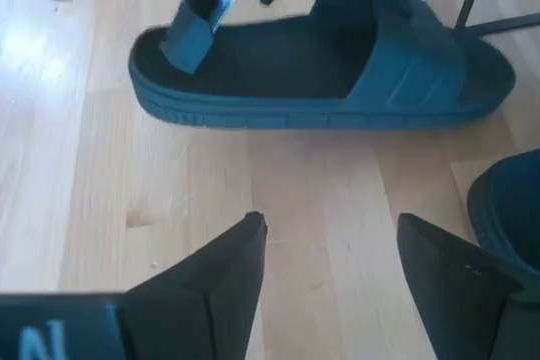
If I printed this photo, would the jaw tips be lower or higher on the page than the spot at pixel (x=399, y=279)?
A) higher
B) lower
A)
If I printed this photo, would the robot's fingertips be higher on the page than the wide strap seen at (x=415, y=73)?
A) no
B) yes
A)
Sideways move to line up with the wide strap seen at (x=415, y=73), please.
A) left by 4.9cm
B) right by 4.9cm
B)
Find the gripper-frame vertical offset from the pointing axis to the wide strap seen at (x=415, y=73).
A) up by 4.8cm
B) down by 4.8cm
A)
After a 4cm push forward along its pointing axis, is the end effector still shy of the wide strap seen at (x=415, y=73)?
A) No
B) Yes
B)
